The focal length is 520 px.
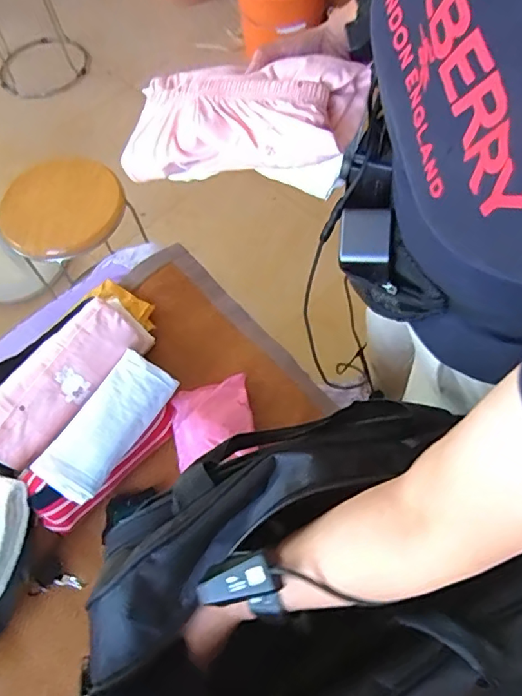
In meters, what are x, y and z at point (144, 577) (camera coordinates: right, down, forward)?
(-0.104, 0.204, 0.459)

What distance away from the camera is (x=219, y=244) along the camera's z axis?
5.348ft

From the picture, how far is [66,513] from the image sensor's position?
28.31 inches

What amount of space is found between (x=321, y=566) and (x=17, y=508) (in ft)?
1.61

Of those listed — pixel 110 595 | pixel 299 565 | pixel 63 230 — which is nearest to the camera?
pixel 299 565

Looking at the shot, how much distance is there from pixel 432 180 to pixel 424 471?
0.588ft

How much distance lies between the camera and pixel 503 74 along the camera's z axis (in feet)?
0.75

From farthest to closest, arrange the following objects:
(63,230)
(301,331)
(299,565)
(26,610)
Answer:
(301,331) → (63,230) → (26,610) → (299,565)

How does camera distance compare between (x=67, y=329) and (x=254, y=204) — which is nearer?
(x=67, y=329)

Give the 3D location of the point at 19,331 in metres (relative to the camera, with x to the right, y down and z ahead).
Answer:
(-0.456, -0.031, 0.971)

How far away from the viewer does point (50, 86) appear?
1991 millimetres

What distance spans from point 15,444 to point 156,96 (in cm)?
50.0

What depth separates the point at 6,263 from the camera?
4.884ft

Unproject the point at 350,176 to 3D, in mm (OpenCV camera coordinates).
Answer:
(93, -179, 536)

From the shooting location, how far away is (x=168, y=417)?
787 mm

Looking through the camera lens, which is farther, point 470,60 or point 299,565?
point 299,565

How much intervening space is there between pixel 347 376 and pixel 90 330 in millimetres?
565

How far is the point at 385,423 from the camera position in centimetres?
56.4

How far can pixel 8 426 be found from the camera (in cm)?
71.7

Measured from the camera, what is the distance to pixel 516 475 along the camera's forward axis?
0.25 metres

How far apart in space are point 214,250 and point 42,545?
3.533 feet

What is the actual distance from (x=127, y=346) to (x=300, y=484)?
0.44 meters

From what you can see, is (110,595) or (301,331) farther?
(301,331)
